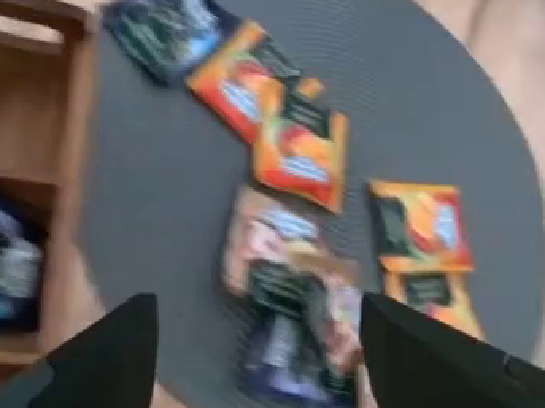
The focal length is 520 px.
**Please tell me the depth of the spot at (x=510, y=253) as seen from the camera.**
40.5 cm

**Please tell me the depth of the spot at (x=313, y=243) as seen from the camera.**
31.1 cm

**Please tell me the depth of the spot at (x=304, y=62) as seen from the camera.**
37.5 cm

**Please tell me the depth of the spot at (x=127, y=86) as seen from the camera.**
30.4 cm

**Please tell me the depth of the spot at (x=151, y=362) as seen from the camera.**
9.6 cm

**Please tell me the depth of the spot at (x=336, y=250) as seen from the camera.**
33.5 cm

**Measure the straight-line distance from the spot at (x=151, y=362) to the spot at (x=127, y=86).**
24.1 cm

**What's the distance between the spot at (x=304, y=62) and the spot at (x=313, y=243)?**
13.9 cm

